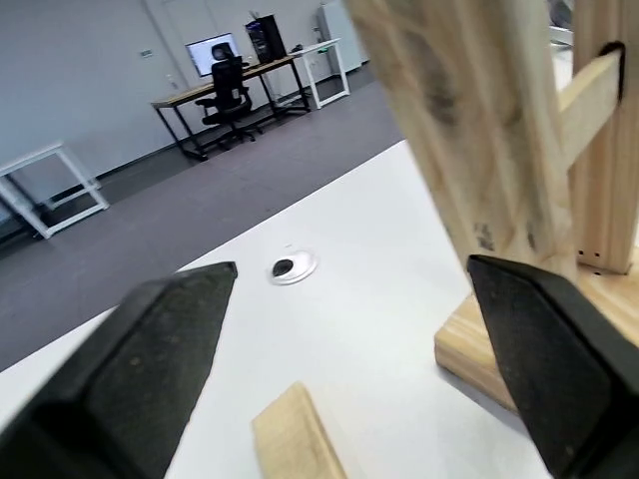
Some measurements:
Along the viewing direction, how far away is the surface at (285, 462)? The surface at (285, 462) sits about 6.7 in away.
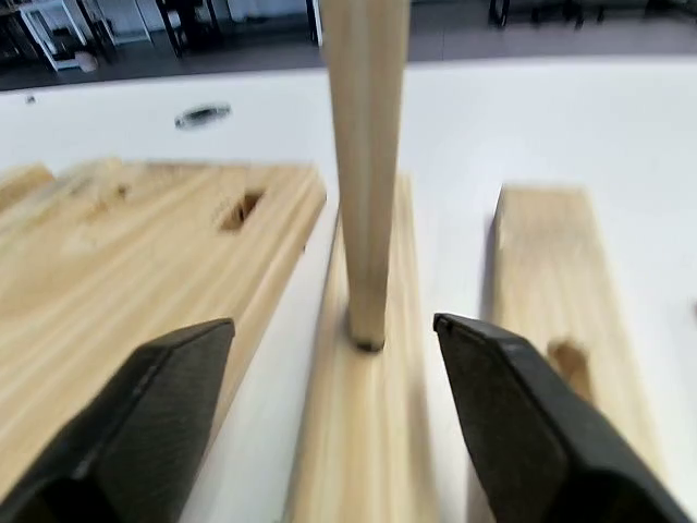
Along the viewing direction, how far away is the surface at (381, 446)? The surface at (381, 446) sits about 3.6 in away.
